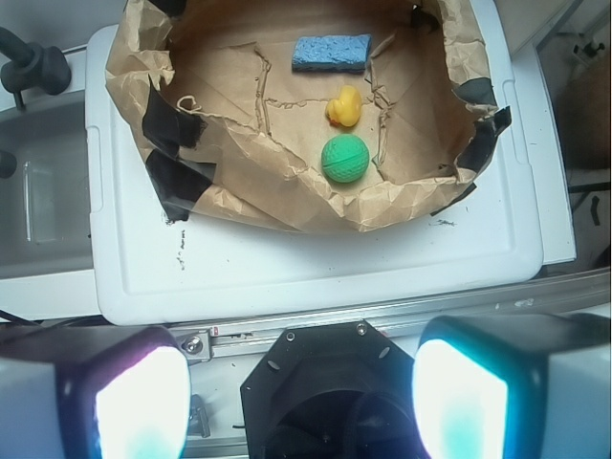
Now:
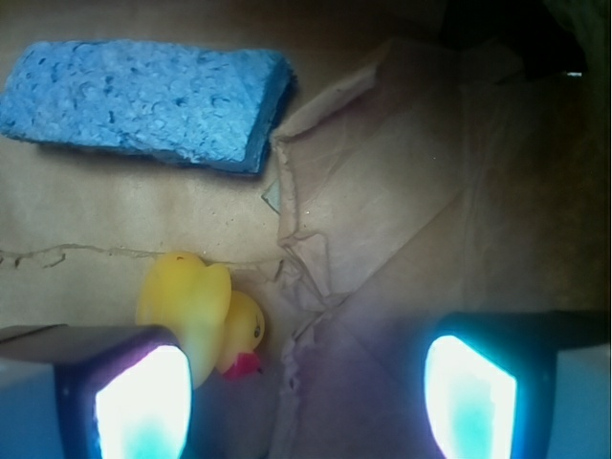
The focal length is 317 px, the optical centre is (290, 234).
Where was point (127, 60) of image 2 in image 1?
[332, 40]
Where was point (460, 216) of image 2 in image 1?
[426, 76]
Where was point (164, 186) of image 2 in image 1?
[335, 78]
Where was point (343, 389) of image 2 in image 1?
[398, 131]
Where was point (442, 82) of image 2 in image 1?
[415, 38]
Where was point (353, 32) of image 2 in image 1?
[386, 27]
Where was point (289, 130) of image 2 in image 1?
[373, 55]
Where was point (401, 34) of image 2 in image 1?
[400, 26]
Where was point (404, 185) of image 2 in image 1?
[408, 69]
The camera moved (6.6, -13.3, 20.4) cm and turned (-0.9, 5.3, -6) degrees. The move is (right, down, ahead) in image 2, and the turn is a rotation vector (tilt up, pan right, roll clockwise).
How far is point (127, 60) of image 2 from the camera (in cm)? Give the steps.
Same point in image 1: (332, 40)
Lens distortion: too large to triangulate
Estimated depth ≈ 6.8 cm
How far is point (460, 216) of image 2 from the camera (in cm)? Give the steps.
Same point in image 1: (426, 76)
Lens distortion: small
With the camera's turn undone = (426, 76) rotated by (0.9, -5.3, 6) degrees = (409, 89)
Shift in y = 89 − 216 = -127 px
Pixels from centre = 89 − 234 = -145 px
Depth = (focal length × move down − pixels from centre × move ahead) / shift = (317 × (-13.3) − (-145) × 20.4) / (-127) = (-4216.1 − (-2958)) / (-127) = -1258.1 / (-127) = 9.9 cm
